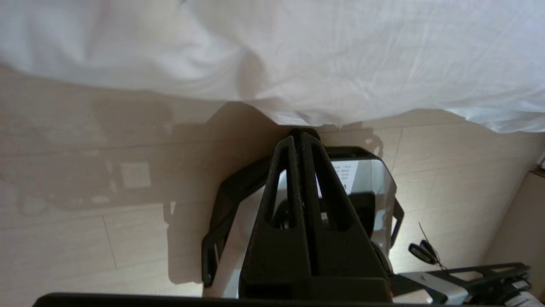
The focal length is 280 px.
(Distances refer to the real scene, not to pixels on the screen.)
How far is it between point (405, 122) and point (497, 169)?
67.4 centimetres

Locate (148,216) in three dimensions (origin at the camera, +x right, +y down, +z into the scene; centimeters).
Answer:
(-35.8, 17.4, 79.5)

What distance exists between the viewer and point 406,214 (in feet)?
3.882

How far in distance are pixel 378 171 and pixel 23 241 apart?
35.80 inches

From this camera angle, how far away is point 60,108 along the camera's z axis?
60.9 centimetres

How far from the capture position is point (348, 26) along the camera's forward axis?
0.576 ft

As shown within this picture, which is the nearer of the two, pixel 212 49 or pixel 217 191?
pixel 212 49

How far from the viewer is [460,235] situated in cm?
144.2

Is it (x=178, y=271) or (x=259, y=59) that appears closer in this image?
(x=259, y=59)

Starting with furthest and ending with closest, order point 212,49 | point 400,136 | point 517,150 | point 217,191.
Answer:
point 517,150, point 400,136, point 217,191, point 212,49

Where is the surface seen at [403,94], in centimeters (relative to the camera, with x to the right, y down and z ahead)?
(13.4, -6.3, 28.5)

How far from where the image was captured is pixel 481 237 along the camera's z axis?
5.027 feet

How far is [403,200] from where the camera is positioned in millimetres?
1128

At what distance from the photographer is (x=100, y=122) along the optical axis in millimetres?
646

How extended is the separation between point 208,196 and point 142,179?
189mm

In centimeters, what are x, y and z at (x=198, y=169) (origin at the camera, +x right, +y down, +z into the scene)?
(-20.8, 3.7, 77.6)

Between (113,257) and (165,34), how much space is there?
87.9cm

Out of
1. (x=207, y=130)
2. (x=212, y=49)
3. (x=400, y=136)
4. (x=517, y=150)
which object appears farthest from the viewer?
(x=517, y=150)

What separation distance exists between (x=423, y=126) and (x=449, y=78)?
77.0 cm

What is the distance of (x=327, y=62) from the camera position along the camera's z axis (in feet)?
0.667

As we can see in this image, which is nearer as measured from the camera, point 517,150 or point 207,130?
point 207,130

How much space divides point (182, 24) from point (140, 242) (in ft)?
2.719

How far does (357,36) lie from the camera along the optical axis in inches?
7.28
